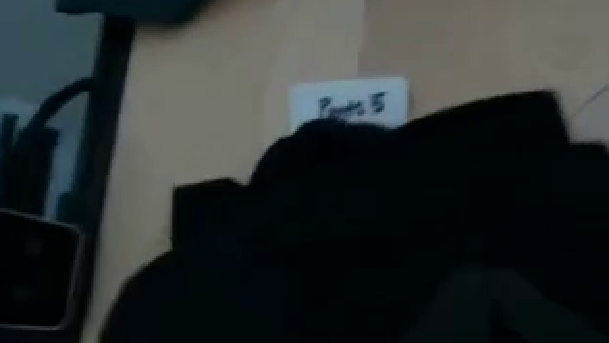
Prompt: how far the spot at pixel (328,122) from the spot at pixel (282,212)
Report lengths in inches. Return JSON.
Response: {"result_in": 1.5}

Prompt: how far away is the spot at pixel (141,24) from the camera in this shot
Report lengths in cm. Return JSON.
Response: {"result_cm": 31.7}

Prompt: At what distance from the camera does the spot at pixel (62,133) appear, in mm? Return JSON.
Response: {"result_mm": 308}

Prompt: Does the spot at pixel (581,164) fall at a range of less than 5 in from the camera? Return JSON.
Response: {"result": false}

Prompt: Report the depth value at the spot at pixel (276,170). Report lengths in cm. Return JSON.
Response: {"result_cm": 23.8}

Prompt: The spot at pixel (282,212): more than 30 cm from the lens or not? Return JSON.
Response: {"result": false}

